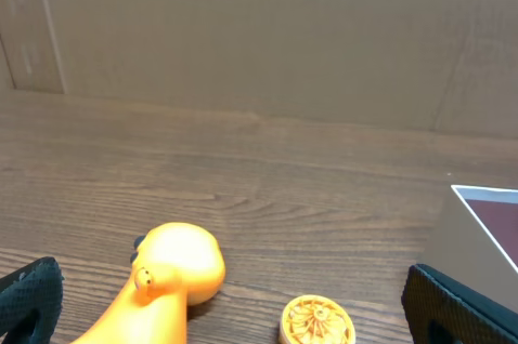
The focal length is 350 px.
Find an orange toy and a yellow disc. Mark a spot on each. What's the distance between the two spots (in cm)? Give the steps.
Orange toy: pixel (177, 274), depth ≈ 23.1 cm
Yellow disc: pixel (314, 319), depth ≈ 24.8 cm
Difference in the image plane ≈ 10.2 cm
Depth difference = 24.8 − 23.1 = 1.7 cm
Total distance = √(difference in the image plane² + depth difference²) = √(10.2² + 1.7²) = 10.3 cm
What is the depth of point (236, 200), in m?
0.40
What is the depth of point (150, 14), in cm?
56.2
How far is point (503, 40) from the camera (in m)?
0.50
